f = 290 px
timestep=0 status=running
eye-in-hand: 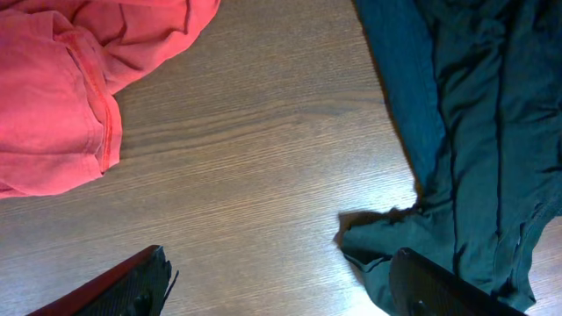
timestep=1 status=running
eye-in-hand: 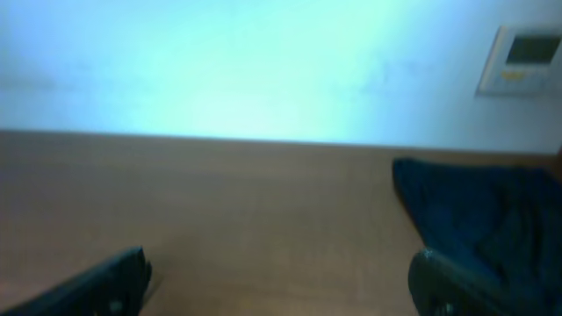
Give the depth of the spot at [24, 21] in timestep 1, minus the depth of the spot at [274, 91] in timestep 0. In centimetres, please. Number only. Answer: 33.0
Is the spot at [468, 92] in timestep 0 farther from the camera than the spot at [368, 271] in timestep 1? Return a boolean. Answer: False
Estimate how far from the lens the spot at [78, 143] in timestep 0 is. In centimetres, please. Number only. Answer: 27.7
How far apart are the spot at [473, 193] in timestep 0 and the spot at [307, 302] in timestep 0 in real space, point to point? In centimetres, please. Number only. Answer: 21.4
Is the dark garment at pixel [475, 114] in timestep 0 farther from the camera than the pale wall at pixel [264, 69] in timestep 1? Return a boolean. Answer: False
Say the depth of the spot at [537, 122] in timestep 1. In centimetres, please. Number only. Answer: 58.8
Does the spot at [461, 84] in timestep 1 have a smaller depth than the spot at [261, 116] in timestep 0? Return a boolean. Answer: False
